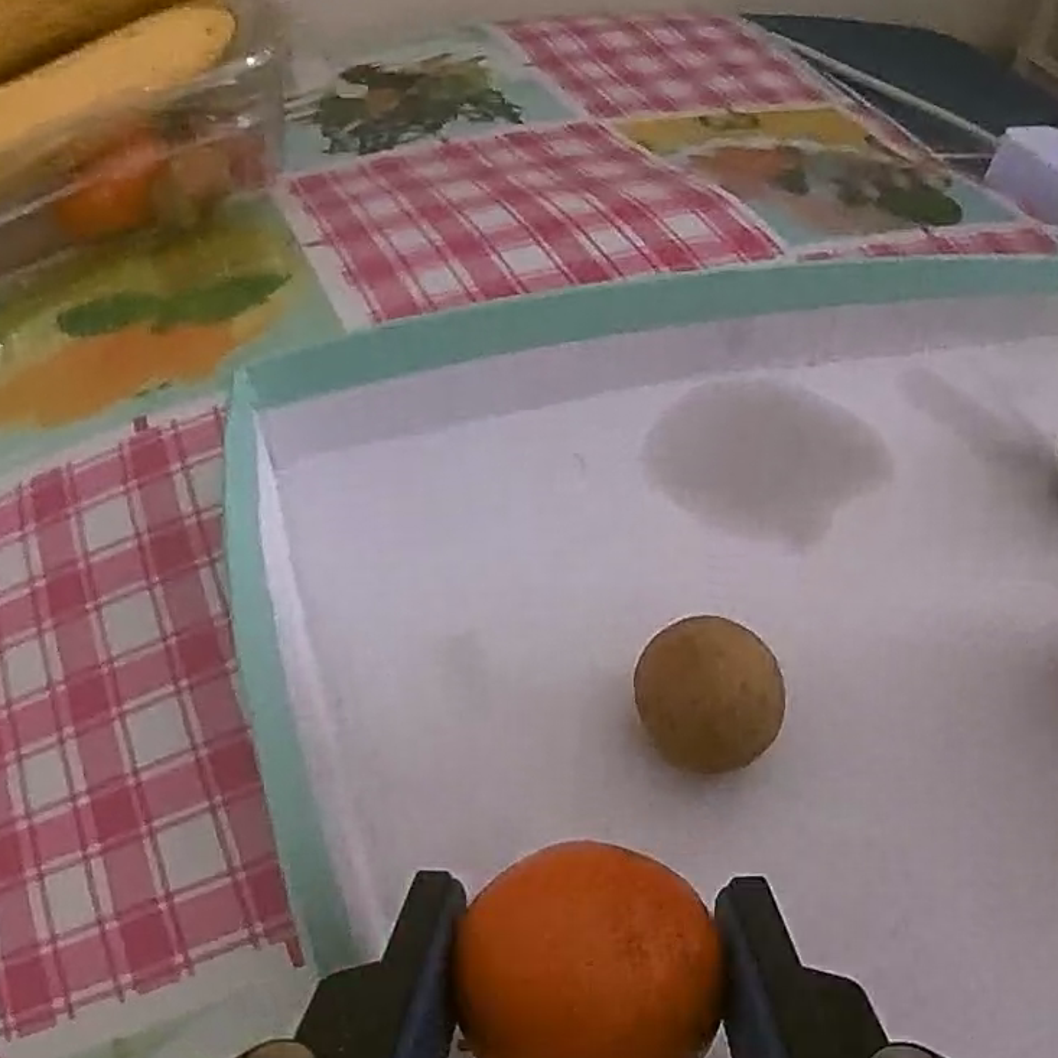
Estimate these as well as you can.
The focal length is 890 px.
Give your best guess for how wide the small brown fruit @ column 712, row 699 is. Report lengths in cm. approximately 2.4 cm
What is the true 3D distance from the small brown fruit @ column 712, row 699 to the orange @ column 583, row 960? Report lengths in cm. approximately 5.7 cm
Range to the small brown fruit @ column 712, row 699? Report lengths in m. approximately 0.140 m
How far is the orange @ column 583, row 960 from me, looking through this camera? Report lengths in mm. approximately 94 mm
